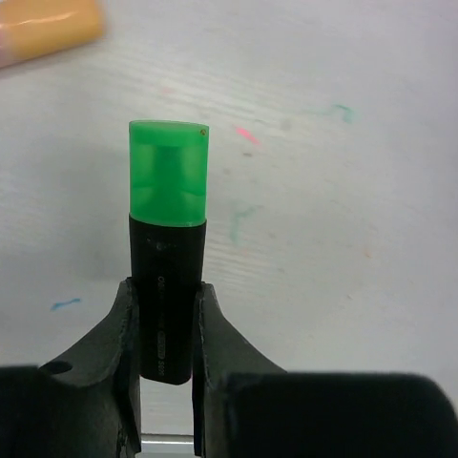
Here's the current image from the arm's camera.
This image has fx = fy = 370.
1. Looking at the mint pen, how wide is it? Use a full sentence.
To fit around the mint pen, the fingers should spread 1.0 in.
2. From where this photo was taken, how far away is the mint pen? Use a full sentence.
Relative to the camera, the mint pen sits at a depth of 4.4 in.
